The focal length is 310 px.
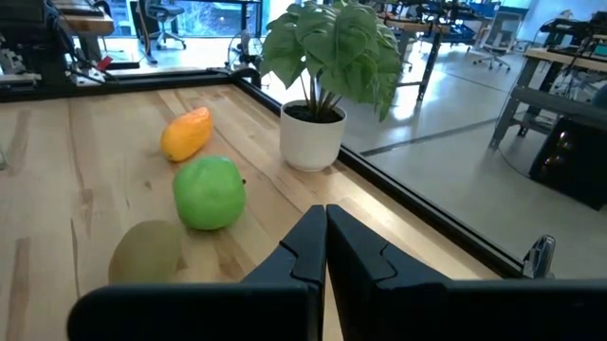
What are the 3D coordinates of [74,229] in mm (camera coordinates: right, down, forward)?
(-234, 63, 315)

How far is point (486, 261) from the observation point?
1.090ft

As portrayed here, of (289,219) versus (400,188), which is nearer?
(289,219)

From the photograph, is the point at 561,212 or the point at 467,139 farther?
the point at 467,139

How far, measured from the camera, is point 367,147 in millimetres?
2506

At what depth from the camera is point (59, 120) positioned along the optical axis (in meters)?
0.52

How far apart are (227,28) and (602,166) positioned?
15.181 ft

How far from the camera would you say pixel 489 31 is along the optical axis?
4.82 meters

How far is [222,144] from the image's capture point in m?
0.51

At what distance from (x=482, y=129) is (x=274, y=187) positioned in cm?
330.7

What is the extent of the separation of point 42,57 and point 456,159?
257.4 centimetres

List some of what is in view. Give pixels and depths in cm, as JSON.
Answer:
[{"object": "green ball", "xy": [210, 192], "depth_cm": 29.7}]

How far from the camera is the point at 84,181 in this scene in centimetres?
38.6

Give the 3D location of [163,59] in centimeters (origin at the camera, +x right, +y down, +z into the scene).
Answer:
(-171.2, -136.4, 381.7)

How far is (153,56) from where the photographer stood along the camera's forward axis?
393.8 cm

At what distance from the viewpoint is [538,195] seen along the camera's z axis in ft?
6.96

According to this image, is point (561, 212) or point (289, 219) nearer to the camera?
point (289, 219)

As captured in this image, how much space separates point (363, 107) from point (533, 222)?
1927mm
